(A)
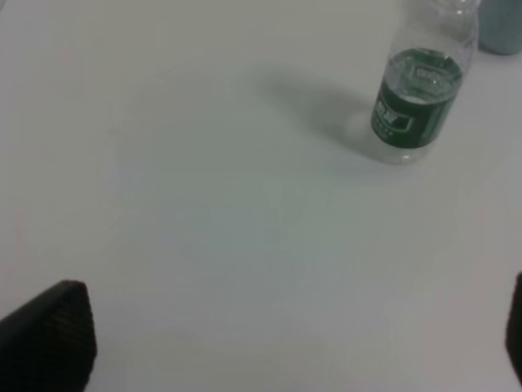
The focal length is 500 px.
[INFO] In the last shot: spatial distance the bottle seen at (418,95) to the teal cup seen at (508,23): 197 mm
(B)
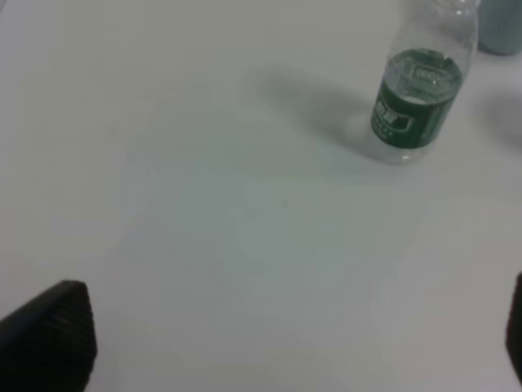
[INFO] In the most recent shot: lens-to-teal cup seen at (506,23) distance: 474 mm
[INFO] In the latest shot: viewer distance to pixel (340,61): 499 mm
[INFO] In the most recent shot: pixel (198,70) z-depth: 486 mm
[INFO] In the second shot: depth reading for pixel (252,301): 344 mm
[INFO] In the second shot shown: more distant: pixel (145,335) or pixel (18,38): pixel (18,38)
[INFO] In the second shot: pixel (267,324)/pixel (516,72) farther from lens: pixel (516,72)
